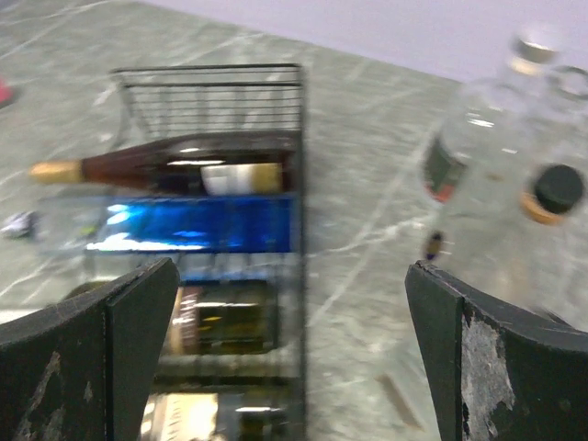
The gold foil cap near <54, 172> stays put while the black cap near <558, 188> is moved to it. Is that move closer to the camera or farther from the camera? -> Farther
With the black cap near <558, 188> as the fixed target, is the dark bottle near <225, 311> moved down or up in the image? -> Up
Someone wants to drag the gold foil cap near <54, 172> to the black cap near <558, 188>. Do they drag it right or left in the picture? -> Right
Is the black cap near <558, 188> under 5.6 centimeters across? True or false? -> True
